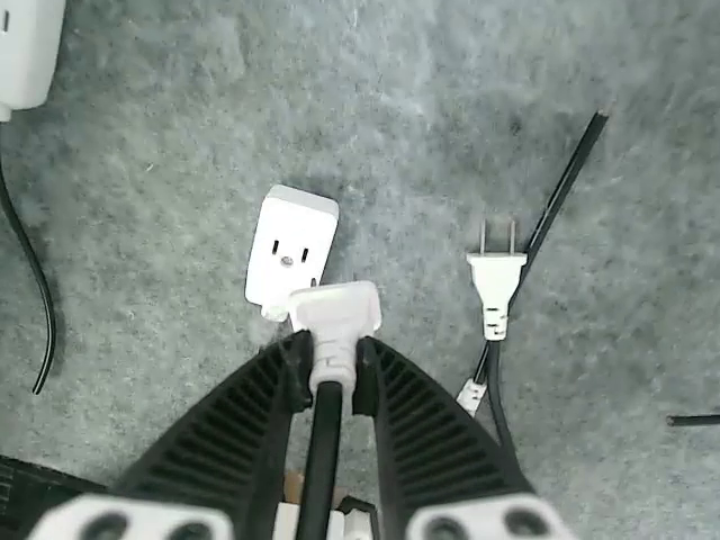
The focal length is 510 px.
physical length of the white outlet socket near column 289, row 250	2 inches
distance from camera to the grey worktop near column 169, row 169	8 inches
